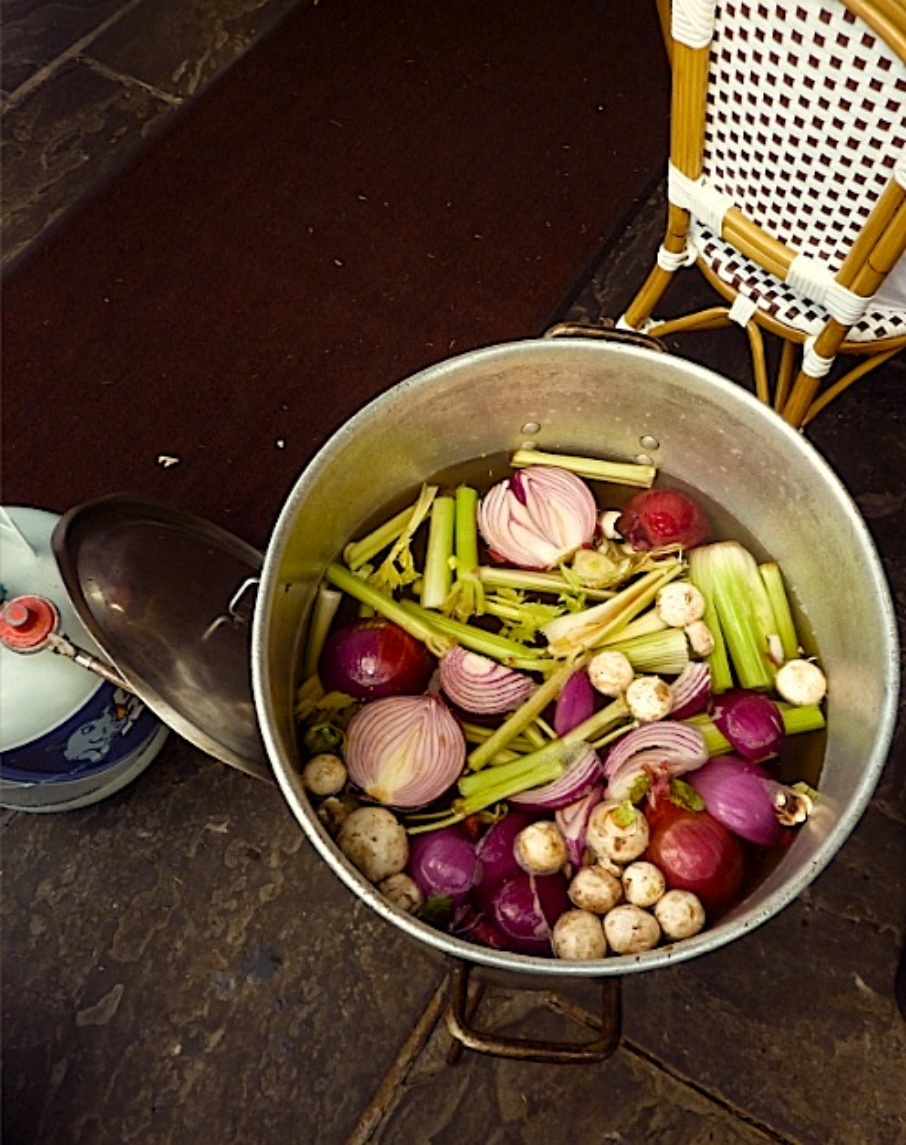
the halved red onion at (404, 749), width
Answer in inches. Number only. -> 3.3
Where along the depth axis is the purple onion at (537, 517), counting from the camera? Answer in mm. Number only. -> 1228
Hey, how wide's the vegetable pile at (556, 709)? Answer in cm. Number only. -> 37.7
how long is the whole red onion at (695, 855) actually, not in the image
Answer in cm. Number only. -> 8.5
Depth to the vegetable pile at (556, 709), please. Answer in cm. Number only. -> 117.1
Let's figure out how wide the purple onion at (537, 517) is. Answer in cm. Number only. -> 7.7
